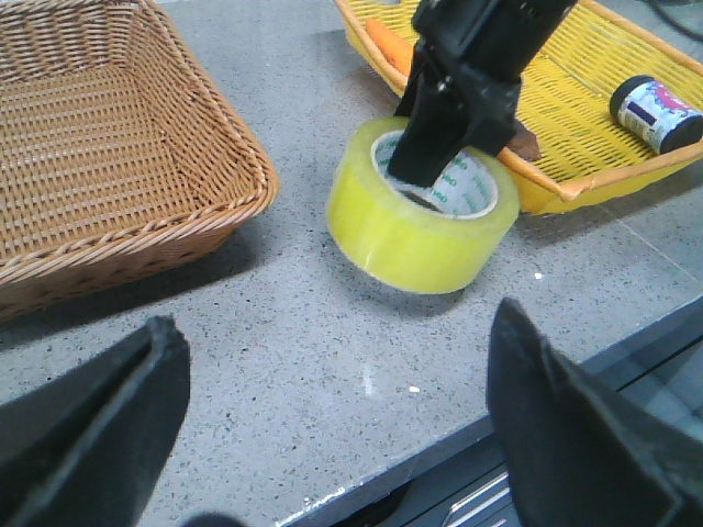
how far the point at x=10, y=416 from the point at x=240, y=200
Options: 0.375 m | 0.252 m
0.252 m

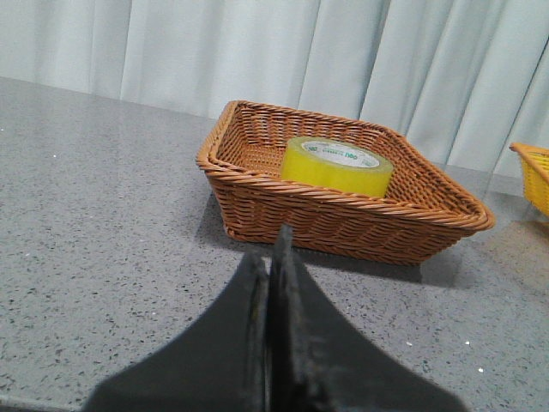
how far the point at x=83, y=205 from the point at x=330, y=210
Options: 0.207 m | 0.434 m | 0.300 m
0.207 m

